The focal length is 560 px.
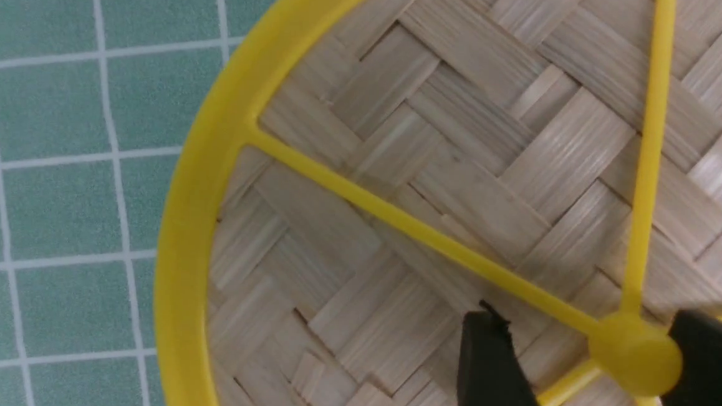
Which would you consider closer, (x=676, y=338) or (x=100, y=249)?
(x=676, y=338)

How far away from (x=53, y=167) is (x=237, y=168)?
0.424 feet

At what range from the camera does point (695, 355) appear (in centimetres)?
10.4

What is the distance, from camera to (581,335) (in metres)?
0.128

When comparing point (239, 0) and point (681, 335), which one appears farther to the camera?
point (239, 0)

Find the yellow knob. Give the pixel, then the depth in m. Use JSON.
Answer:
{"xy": [637, 355], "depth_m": 0.112}

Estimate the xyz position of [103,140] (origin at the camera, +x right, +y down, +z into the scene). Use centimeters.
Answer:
(-10.3, -2.5, 22.7)

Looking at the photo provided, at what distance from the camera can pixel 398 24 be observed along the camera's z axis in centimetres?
13.3

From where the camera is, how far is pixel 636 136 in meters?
0.126

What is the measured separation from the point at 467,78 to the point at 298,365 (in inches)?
3.14

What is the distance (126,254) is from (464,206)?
0.156m

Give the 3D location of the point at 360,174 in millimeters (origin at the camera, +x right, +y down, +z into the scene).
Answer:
(0, -7, 135)

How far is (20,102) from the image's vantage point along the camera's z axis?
0.227m

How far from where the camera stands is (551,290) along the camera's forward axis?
129 millimetres

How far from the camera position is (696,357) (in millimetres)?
103

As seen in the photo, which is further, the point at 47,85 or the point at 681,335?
the point at 47,85

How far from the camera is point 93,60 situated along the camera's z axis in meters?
0.225
